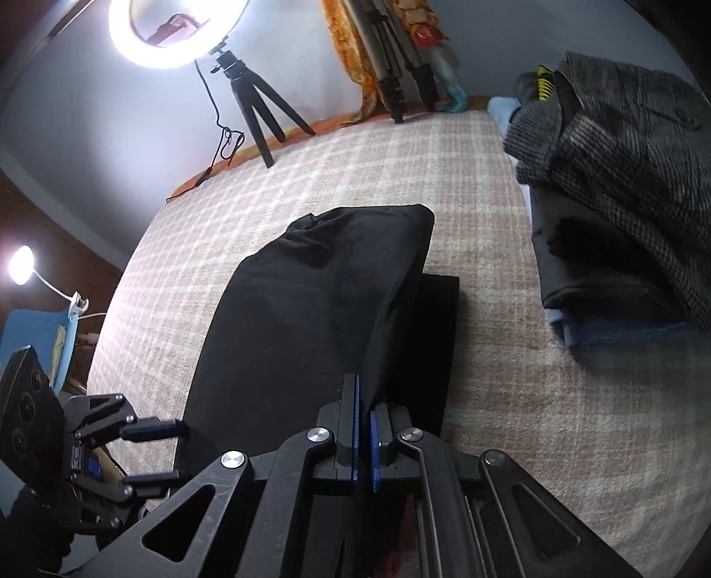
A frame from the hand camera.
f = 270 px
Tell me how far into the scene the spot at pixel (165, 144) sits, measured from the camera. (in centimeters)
46.6
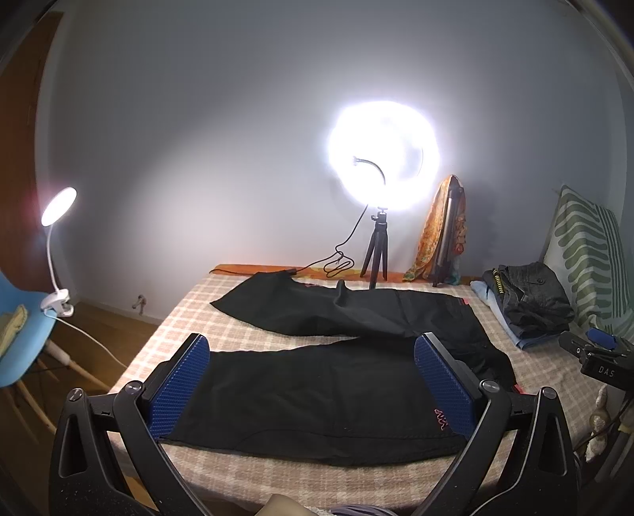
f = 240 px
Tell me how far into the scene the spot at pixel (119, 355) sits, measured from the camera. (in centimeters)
74.2
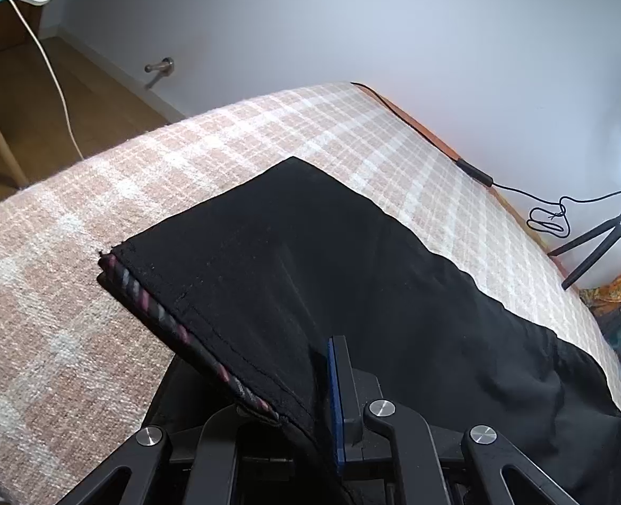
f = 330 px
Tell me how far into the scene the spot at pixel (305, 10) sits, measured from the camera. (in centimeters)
49.0
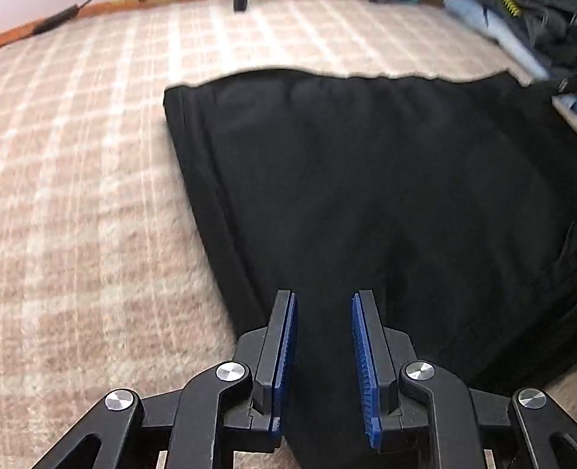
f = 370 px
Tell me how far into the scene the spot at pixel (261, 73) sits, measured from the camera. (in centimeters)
25.5
